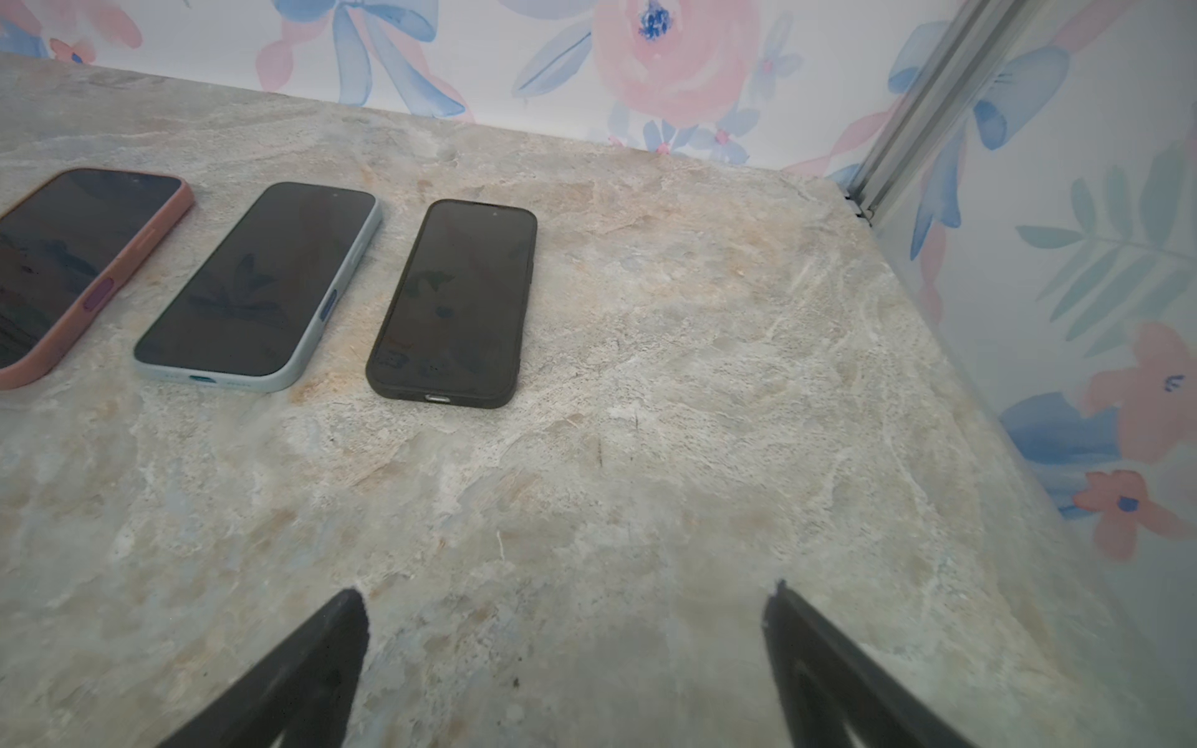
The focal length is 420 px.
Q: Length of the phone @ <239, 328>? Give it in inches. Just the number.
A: 6.0
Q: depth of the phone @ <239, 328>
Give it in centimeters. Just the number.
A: 21.8
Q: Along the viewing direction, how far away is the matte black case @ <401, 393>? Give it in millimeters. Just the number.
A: 210
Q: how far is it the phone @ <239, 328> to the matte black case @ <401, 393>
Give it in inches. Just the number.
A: 3.7
